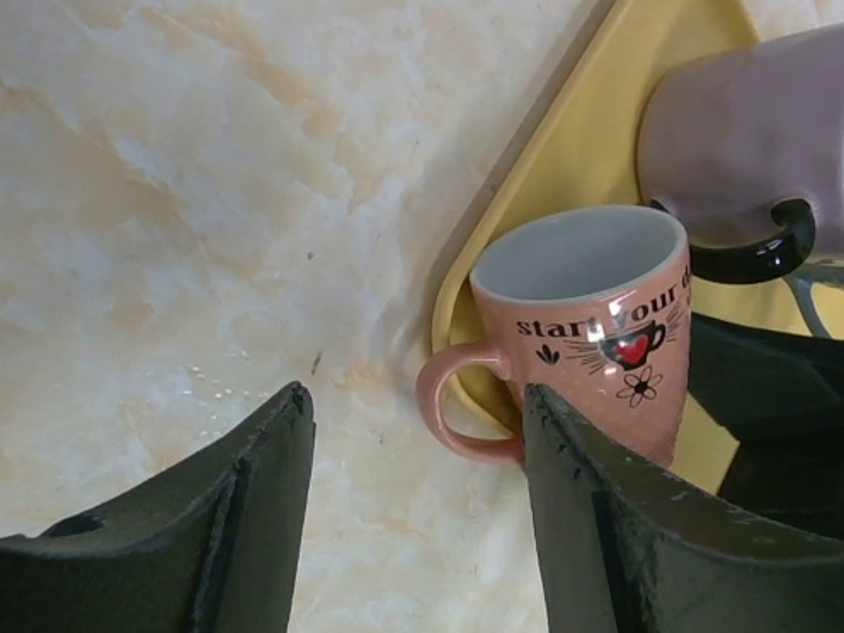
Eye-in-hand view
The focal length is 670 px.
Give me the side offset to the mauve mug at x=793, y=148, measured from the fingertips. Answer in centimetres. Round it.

12 centimetres to the right.

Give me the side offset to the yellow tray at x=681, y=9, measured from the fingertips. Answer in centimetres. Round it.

11 centimetres to the right.

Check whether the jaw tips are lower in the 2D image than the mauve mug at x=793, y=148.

Yes.

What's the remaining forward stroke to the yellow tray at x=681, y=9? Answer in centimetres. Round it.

20 centimetres.

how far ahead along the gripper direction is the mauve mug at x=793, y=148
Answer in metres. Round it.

0.10 metres.

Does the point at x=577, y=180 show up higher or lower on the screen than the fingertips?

Higher.

